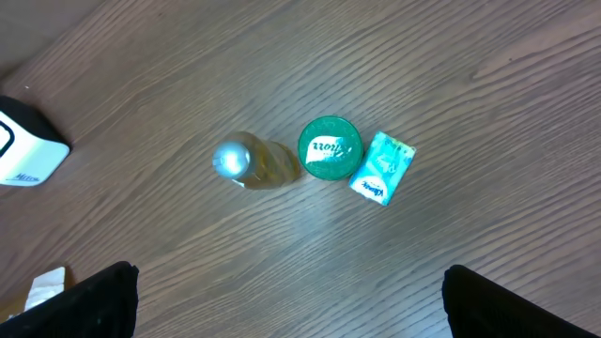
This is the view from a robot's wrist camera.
Set the gripper width for the green-lidded jar near (331, 145): how wide is it? Tell me briefly.
Something like 63 mm.

Now find how far the small teal pack near (377, 177) is from the green-lidded jar near (331, 145). Tell me briefly.
Roughly 84 mm in a straight line.

Can you tell me whether the small teal pack near (377, 177) or the bottle near (254, 161) is closer to the camera? Answer in a sentence.
The closer one is the bottle.

